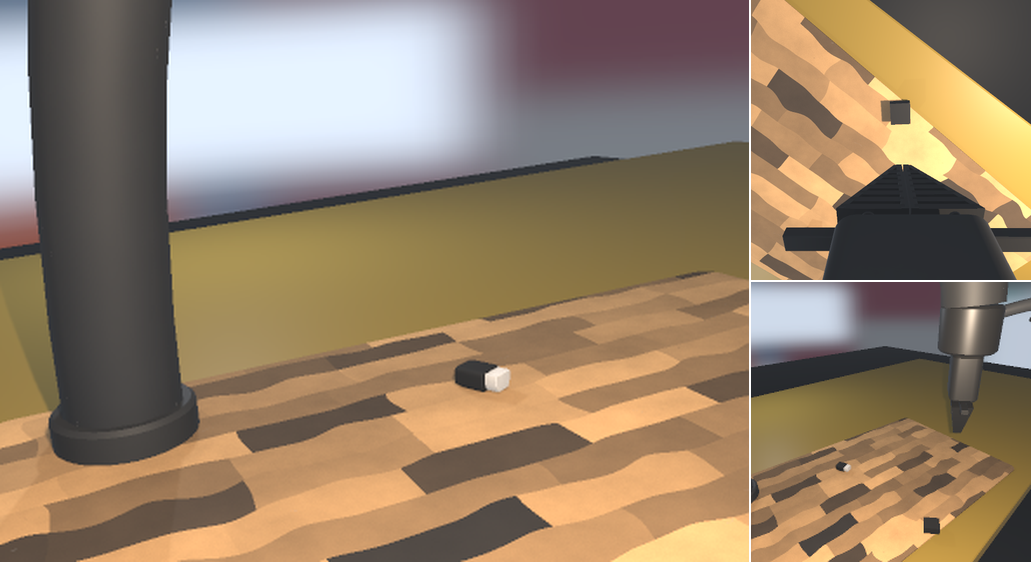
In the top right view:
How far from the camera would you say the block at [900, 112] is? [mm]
roughly 345 mm
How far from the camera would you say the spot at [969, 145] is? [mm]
roughly 379 mm
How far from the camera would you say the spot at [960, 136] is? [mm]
roughly 374 mm
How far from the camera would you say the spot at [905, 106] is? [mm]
roughly 341 mm
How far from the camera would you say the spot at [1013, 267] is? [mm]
roughly 465 mm
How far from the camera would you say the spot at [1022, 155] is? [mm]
roughly 384 mm
